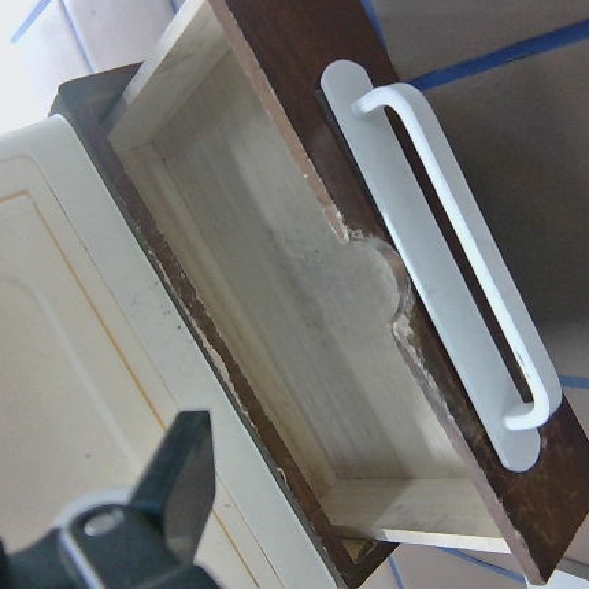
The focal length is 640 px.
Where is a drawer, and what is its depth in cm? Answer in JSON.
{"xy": [212, 140], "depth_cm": 41.6}
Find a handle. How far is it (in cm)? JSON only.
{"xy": [404, 99], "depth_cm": 26.1}
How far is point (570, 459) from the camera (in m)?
0.313
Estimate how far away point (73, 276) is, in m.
0.342
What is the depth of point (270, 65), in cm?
26.7
